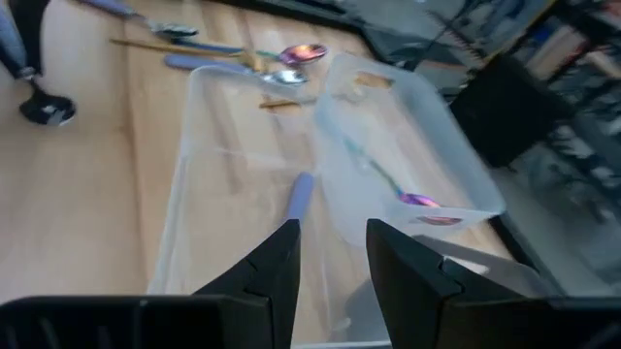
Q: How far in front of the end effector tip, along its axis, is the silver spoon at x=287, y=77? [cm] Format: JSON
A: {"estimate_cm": 32.7}
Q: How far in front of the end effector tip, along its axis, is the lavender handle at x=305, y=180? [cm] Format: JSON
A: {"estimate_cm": 19.3}
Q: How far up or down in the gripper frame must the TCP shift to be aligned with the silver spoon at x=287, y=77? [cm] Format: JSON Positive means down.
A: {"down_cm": -3.2}
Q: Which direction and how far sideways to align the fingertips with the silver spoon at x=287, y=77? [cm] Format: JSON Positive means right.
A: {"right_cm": -3.8}
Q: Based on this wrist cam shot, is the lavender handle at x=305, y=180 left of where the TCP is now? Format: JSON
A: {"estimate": true}
